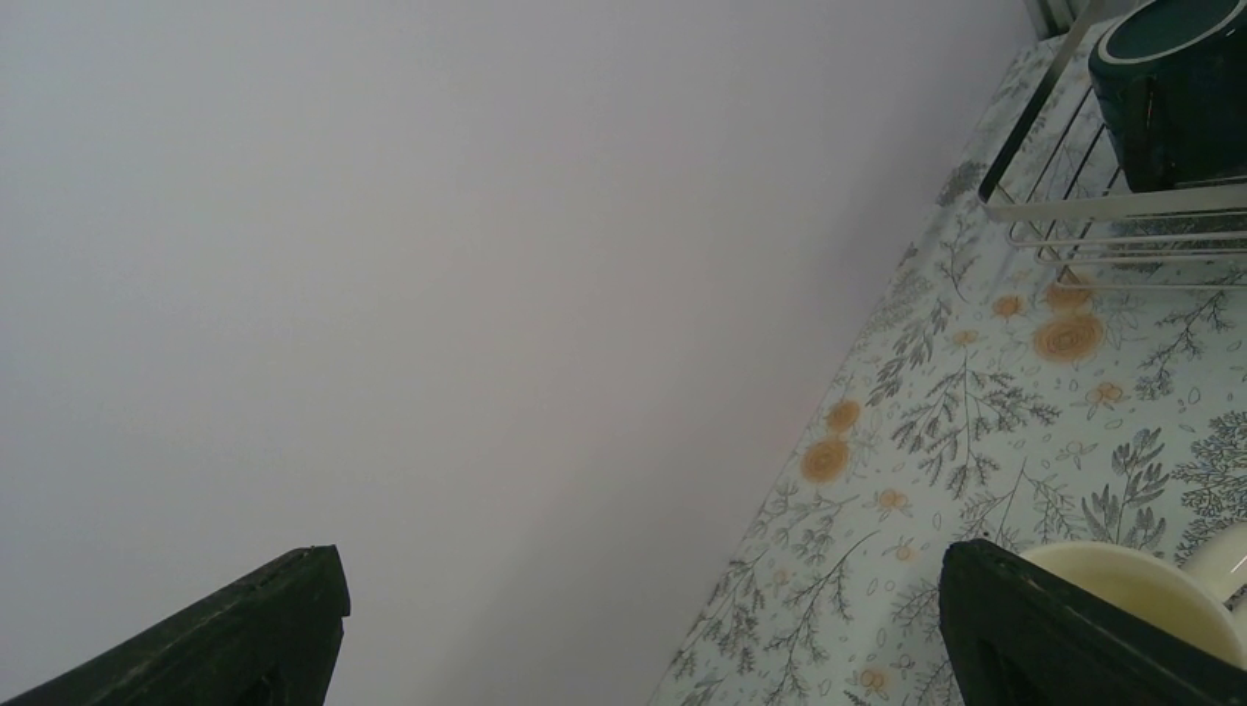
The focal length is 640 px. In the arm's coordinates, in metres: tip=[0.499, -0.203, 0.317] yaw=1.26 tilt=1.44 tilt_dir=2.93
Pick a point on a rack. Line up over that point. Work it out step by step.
Rack: at (1119, 239)
Going straight down, the gripper lands: below the picture
Gap right in the picture ≈ 0.178 m
Gap up in the picture ≈ 0.315 m
Picture right, in the arm's axes = (cos(yaw), sin(yaw)) = (cos(1.26), sin(1.26)) = (0.306, 0.952)
Picture up, in the arm's axes = (-sin(yaw), cos(yaw)) = (-0.952, 0.306)
Move = gap right · picture right + gap up · picture up = 0.178 · (0.306, 0.952) + 0.315 · (-0.952, 0.306) = (-0.245, 0.266) m
Goal = tip + move = (0.499, -0.203) + (-0.245, 0.266) = (0.254, 0.063) m
Length of the move = √((-0.245)² + 0.266²) = 0.362 m
Already lined up (within 0.02 m)? 0.362 ≥ 0.02, so no
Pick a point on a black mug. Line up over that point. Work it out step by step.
Black mug: at (1166, 62)
Going straight down, the gripper lands: below the picture
Gap right in the picture ≈ 0.238 m
Gap up in the picture ≈ 0.331 m
Picture right, in the arm's axes = (cos(yaw), sin(yaw)) = (cos(1.26), sin(1.26)) = (0.306, 0.952)
Picture up, in the arm's axes = (-sin(yaw), cos(yaw)) = (-0.952, 0.306)
Move = gap right · picture right + gap up · picture up = 0.238 · (0.306, 0.952) + 0.331 · (-0.952, 0.306) = (-0.242, 0.328) m
Goal = tip + move = (0.499, -0.203) + (-0.242, 0.328) = (0.257, 0.125) m
Length of the move = √((-0.242)² + 0.328²) = 0.408 m
Already lined up (within 0.02 m)? 0.408 ≥ 0.02, so no
